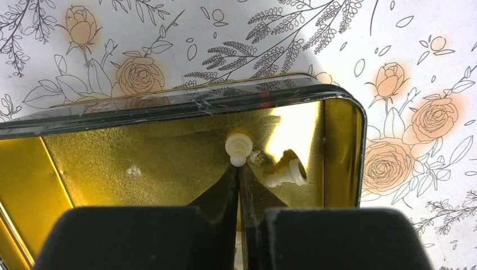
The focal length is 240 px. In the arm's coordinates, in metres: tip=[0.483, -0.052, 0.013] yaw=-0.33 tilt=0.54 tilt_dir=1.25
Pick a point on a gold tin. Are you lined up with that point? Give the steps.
Gold tin: pixel (85, 158)
Spot straight below the gripper: (239, 162)
Error right in the image ~ -0.098 m
Error up in the image ~ 0.005 m
Image right, in the arm's axes = (cos(yaw), sin(yaw)) = (cos(-0.33), sin(-0.33)) = (0.946, -0.324)
Image up, in the arm's axes = (-sin(yaw), cos(yaw)) = (0.324, 0.946)
Move = error right * image right + error up * image up = -0.098 * (0.946, -0.324) + 0.005 * (0.324, 0.946) = (-0.091, 0.036) m
Goal = tip + move = (0.483, -0.052) + (-0.091, 0.036) = (0.392, -0.016) m
Length of the move = sqrt((-0.091)**2 + 0.036**2) = 0.098 m
Lined up (within 0.02 m)? 0.098 >= 0.02, so no
